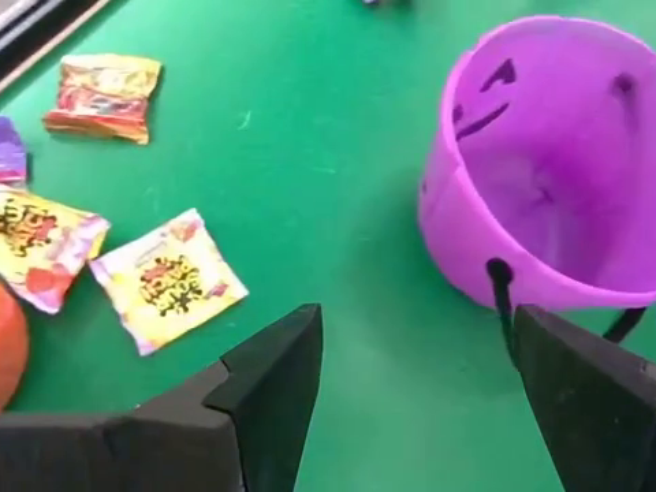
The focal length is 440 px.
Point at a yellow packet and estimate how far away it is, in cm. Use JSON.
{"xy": [167, 278], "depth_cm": 30.6}
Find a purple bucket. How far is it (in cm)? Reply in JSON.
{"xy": [580, 156], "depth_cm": 34.3}
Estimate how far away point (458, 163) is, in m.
0.221
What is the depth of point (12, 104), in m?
0.335
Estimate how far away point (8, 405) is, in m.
0.274
